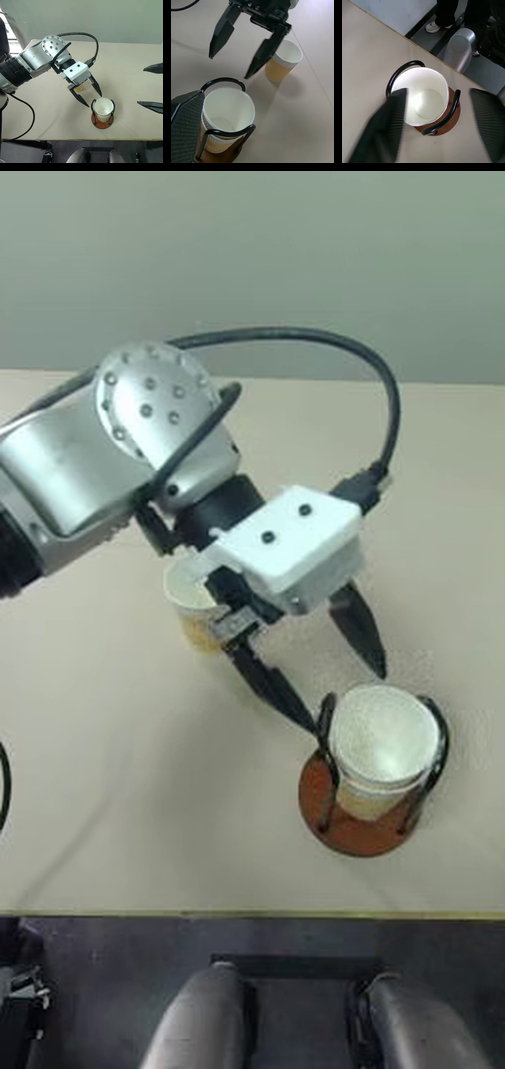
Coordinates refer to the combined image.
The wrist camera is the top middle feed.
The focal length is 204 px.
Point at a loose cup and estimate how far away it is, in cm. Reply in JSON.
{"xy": [283, 60], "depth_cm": 42.5}
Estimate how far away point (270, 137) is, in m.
0.40
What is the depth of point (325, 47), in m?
0.66
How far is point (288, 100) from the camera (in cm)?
47.4
